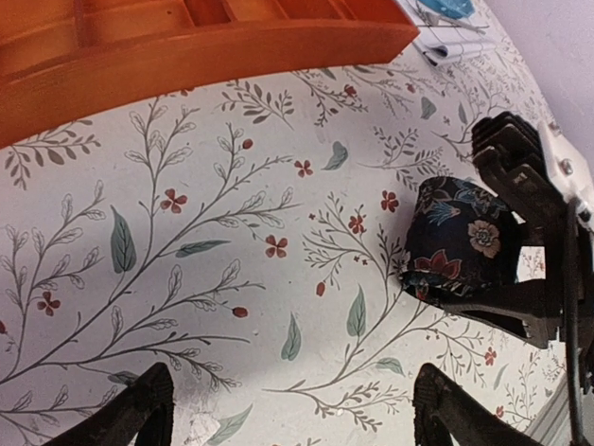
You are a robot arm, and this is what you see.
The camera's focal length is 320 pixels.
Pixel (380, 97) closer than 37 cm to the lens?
yes

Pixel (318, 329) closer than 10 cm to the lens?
no

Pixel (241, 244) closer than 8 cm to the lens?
no

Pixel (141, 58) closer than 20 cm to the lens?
yes

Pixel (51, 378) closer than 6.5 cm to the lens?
no

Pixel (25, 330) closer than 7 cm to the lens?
no

